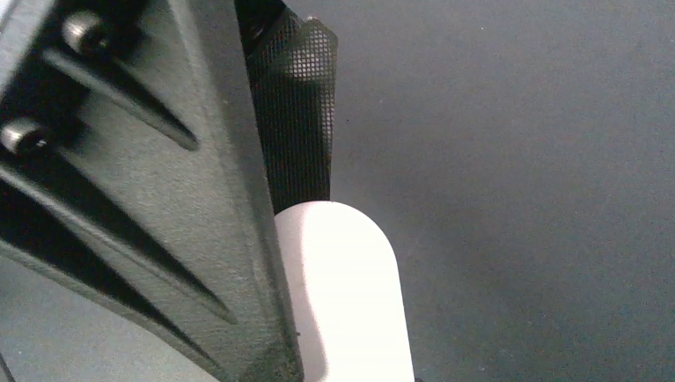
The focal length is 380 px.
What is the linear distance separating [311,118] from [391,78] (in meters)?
0.28

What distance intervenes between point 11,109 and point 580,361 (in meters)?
0.30

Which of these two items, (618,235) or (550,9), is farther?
(550,9)

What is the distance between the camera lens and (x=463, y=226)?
0.30 m

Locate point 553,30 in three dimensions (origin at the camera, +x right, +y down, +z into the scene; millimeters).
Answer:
(225, -168, 399)

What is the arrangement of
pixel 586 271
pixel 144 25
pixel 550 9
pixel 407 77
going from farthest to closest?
pixel 550 9, pixel 407 77, pixel 586 271, pixel 144 25

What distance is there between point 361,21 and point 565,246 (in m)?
0.32

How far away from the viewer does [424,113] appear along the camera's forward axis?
36.0 cm

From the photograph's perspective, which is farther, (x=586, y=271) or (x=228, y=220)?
(x=586, y=271)

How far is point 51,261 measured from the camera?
0.08 meters

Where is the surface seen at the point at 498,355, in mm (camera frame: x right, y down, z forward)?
(105, 107, 249)

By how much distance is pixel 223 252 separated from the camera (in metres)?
0.08

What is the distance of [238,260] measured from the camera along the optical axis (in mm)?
78

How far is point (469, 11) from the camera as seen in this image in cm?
43.0

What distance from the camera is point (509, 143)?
1.093 ft

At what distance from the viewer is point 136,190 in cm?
7.9

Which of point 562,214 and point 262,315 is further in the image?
point 562,214

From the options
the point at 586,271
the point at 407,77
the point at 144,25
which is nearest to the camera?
the point at 144,25

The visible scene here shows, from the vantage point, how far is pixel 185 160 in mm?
74

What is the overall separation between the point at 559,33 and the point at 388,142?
0.739ft

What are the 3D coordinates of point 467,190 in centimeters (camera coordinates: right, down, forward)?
(10.6, 0.0, 31.4)

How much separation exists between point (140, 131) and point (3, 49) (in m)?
0.03

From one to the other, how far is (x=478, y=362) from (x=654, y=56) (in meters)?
0.34
